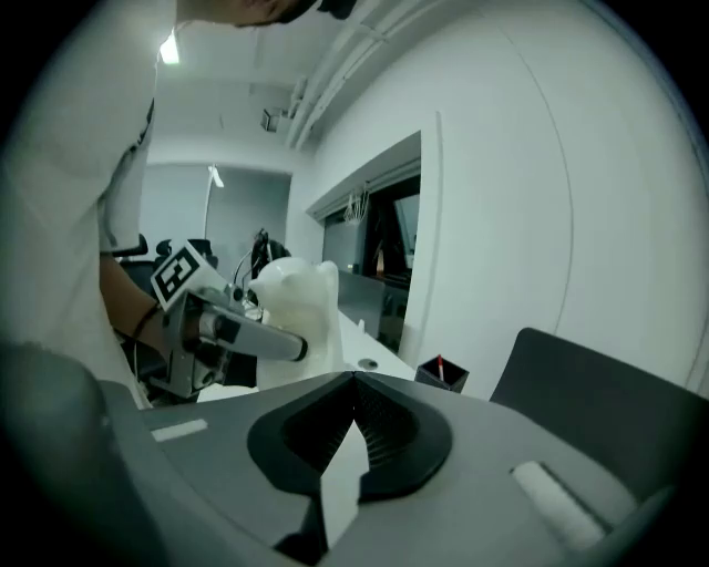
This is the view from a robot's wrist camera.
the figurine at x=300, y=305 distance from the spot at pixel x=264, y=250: 79.2 cm.
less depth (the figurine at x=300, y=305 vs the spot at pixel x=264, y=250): The figurine at x=300, y=305.
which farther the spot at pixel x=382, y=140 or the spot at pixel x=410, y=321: The spot at pixel x=382, y=140.
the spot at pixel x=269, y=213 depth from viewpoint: 230.6 cm.
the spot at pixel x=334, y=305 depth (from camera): 17.2 cm.
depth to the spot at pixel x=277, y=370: 15.3 cm.
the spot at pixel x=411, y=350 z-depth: 72.9 cm.
